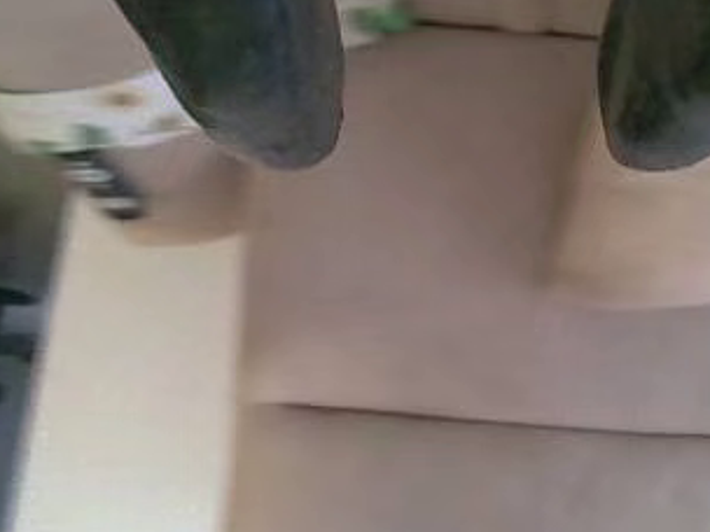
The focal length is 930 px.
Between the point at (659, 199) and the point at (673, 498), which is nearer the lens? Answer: point at (659, 199)
